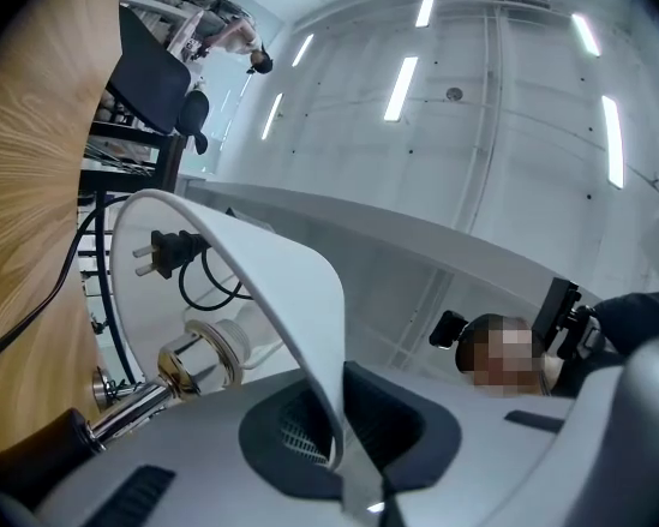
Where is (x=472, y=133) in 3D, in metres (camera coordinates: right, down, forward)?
(2.001, -1.892, 1.877)

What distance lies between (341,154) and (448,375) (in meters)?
4.148

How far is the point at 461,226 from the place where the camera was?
193.9 centimetres

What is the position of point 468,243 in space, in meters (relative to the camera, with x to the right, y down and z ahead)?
(0.839, -0.135, 0.934)

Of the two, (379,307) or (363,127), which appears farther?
(363,127)

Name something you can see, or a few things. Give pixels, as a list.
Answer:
- thin white lampshade (273, 281)

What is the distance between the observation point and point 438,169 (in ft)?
7.332

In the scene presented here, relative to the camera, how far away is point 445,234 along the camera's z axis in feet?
3.347

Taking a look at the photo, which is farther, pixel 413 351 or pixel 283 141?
pixel 283 141

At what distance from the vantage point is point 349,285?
298.0 cm

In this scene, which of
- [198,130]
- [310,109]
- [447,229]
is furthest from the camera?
[310,109]

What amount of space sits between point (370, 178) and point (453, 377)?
3.318 m

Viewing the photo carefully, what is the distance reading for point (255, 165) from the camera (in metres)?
4.756

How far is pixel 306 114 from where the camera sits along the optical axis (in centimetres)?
393.8

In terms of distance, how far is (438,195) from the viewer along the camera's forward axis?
222.7cm

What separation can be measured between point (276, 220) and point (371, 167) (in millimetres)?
2426

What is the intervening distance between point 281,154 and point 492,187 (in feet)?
15.360

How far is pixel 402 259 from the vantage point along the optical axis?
2.436 metres
